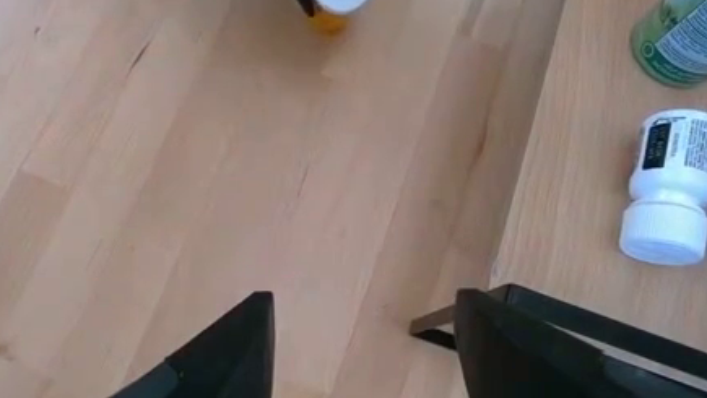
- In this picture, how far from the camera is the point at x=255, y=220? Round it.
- 40 centimeters
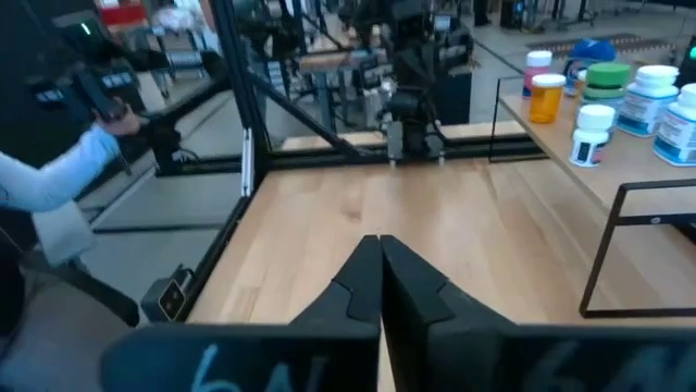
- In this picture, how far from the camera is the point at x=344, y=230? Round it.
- 62 centimeters
